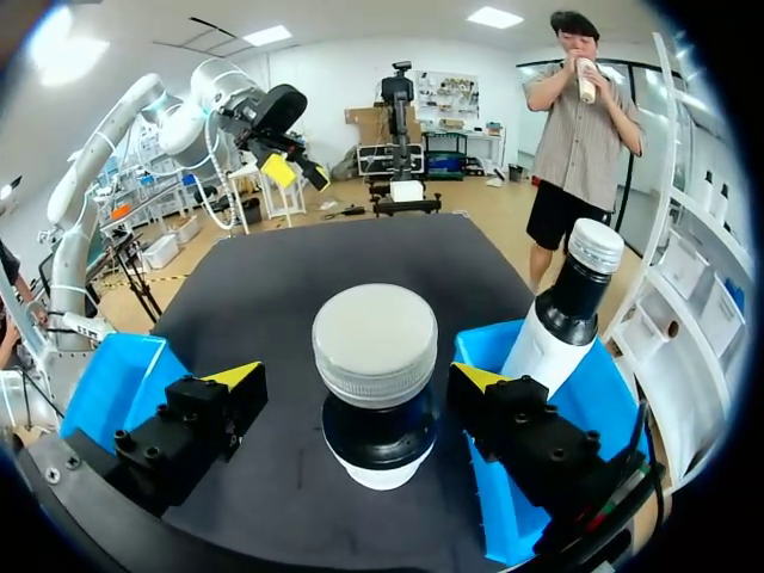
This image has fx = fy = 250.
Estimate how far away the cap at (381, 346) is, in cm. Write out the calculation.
True span ≈ 3.7 cm
Edges: (313, 346), (436, 346)
Span in pixels = 436 - 313 = 123 px
Depth = focal length × true span / span in pixels = 250 × 3.7 / 123 = 7.5 cm
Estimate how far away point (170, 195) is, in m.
3.375
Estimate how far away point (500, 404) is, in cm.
6.3
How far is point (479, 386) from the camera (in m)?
0.078
